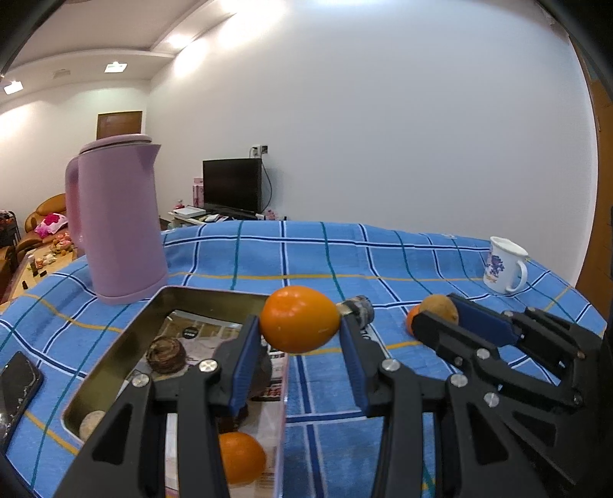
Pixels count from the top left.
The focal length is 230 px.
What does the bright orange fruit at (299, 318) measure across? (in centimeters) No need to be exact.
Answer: 4
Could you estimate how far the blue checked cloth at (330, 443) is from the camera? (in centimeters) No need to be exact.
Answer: 13
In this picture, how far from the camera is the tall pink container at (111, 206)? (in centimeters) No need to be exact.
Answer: 22
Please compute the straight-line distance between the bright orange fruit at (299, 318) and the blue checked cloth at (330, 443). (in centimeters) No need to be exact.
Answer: 11
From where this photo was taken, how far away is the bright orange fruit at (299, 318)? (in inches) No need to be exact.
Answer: 4
